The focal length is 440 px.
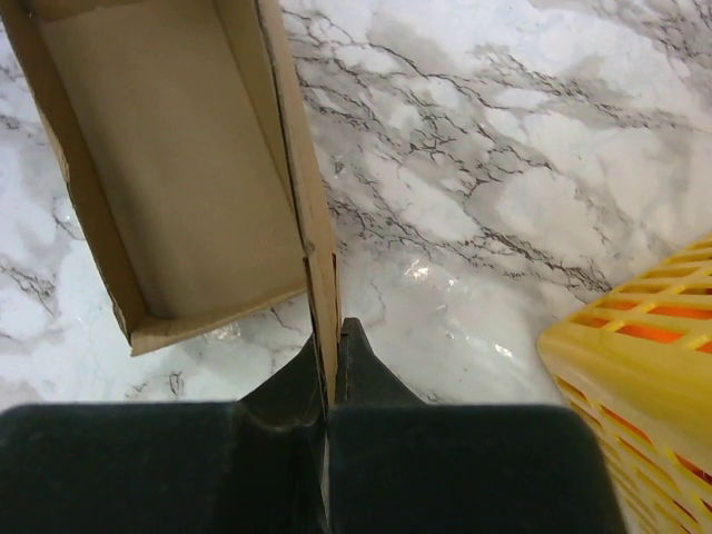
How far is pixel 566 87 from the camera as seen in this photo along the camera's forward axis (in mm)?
245

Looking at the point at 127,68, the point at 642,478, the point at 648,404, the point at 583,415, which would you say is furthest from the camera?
the point at 127,68

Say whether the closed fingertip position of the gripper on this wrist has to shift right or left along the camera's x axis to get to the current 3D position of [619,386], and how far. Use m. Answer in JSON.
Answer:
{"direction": "right", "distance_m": 0.093}

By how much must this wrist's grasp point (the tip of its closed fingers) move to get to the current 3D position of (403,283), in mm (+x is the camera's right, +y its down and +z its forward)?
(31, -12, 96)

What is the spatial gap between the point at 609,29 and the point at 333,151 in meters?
0.172

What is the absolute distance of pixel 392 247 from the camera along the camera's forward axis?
24.5cm

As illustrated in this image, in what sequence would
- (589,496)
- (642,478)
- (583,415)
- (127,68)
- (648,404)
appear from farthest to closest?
(127,68)
(583,415)
(642,478)
(648,404)
(589,496)

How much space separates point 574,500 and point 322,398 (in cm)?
5.8

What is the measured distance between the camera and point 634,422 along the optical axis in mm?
138

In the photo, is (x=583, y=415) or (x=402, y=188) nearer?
(x=583, y=415)

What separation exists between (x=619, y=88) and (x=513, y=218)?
0.096m

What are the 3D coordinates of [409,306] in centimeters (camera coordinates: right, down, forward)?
(2.8, 2.1, 24.5)

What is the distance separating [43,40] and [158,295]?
0.488 ft

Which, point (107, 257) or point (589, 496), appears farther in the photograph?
point (107, 257)

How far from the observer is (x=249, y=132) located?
9.43 inches

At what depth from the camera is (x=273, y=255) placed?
0.239 meters

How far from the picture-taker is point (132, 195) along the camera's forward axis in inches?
9.27

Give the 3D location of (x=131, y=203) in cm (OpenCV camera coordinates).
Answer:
(-12.3, -3.6, 23.6)

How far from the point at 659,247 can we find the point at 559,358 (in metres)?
0.105

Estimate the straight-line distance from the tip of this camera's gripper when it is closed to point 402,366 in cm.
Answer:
10.6

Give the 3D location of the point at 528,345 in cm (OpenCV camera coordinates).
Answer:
(9.6, 4.3, 24.5)

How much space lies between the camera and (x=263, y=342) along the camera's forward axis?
0.802 feet

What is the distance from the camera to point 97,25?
0.764ft

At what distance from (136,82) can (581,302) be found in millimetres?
274

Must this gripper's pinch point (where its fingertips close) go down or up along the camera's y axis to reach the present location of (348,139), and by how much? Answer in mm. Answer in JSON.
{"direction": "up", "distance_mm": 92}

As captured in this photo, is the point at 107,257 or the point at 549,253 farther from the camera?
the point at 549,253

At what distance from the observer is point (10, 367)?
24.3 centimetres
